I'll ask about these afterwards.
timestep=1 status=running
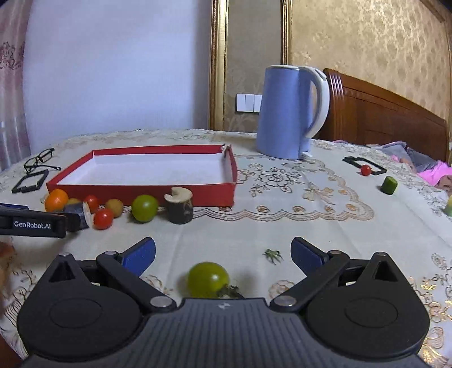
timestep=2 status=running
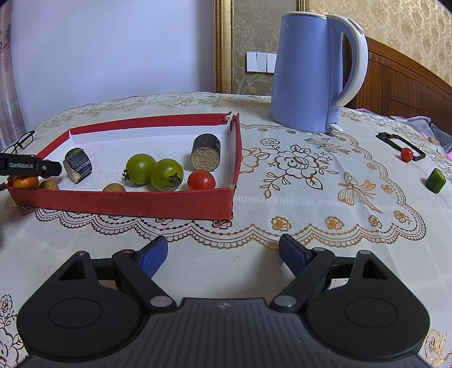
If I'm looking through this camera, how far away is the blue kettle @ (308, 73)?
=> Looks like 30.4 centimetres.
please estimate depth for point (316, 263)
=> Point (316, 263) sits about 7.9 centimetres away.
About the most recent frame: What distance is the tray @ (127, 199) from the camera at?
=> It's about 16.9 centimetres away.
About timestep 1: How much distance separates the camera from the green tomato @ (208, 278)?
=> Roughly 14.7 centimetres.
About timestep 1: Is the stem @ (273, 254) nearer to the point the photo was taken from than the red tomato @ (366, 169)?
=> yes
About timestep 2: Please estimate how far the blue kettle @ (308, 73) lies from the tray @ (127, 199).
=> Just about 33.7 centimetres.
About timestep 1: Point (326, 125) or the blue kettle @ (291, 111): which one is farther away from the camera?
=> Point (326, 125) is the more distant one.
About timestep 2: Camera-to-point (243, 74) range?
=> Roughly 79.6 centimetres from the viewpoint.
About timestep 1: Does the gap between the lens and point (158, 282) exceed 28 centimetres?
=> no
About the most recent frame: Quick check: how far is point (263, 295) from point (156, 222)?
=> Straight line: 11.0 centimetres.
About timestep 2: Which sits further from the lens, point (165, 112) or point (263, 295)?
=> It would be point (165, 112).
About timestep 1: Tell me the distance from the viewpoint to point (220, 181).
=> That's 36.3 centimetres.
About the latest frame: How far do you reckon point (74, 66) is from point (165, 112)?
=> Around 80.6 centimetres, point to point.
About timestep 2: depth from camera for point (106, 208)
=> I'd estimate 17.7 centimetres.
